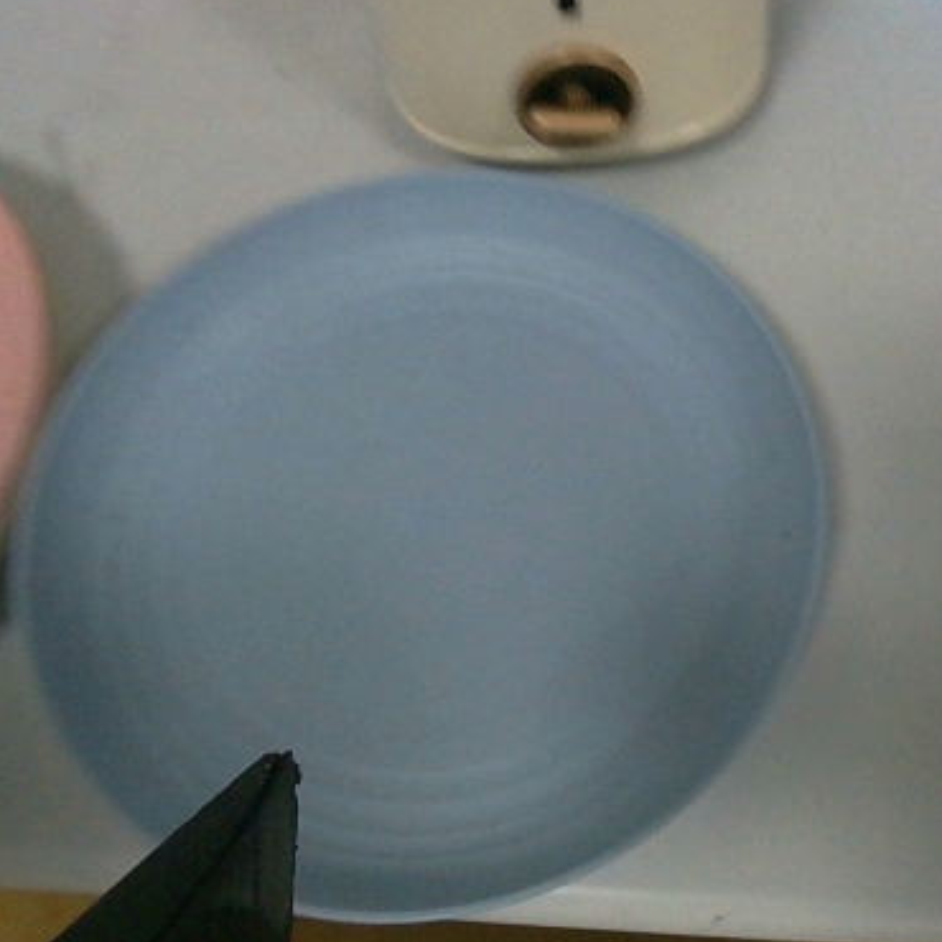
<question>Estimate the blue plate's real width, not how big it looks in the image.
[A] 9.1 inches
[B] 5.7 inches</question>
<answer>A</answer>
